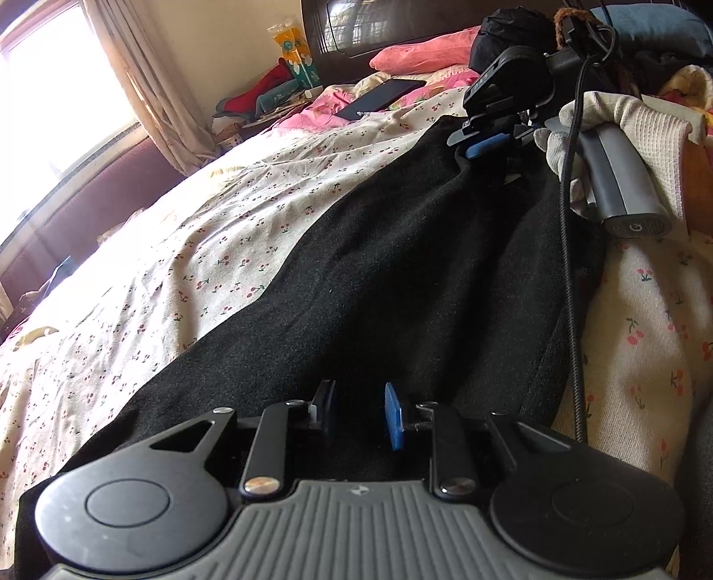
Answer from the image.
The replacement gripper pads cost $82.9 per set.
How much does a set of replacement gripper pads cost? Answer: $82.9 per set
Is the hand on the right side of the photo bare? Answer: No, it is wearing a light knitted glove.
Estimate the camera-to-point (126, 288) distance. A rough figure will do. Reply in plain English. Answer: It's 40 cm away.
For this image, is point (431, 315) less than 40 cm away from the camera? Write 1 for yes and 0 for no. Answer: 1
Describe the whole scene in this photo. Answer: A black garment is spread out on a bed covered with a pale sheet that has a small red print. A gripper's jaws are in the foreground, and a gloved hand on the right holds another gripping device over the far end of the garment. Behind them are a bright window with a beige curtain, some pillows and other items near a dark headboard.
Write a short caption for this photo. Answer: Two grippers work with a dark piece of clothing laid out on a bed.
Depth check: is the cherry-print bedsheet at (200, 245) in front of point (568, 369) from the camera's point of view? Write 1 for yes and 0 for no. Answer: 0
